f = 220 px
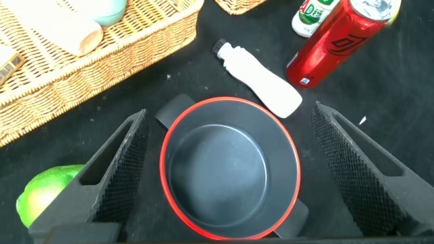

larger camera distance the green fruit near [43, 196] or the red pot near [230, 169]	The red pot.
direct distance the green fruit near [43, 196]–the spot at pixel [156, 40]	21.0 centimeters.
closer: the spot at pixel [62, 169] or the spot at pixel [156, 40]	The spot at pixel [62, 169].
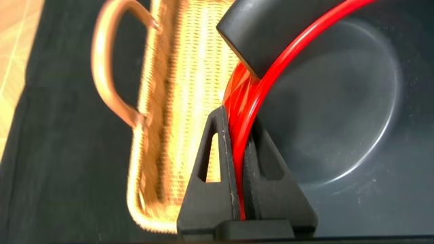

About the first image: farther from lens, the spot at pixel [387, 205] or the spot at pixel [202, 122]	The spot at pixel [202, 122].
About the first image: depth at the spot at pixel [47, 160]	24.6 centimeters.
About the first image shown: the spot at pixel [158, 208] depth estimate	25.1 centimeters.
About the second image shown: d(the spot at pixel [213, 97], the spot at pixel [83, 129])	16.9 centimeters.
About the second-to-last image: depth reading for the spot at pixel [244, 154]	29.6 centimeters.
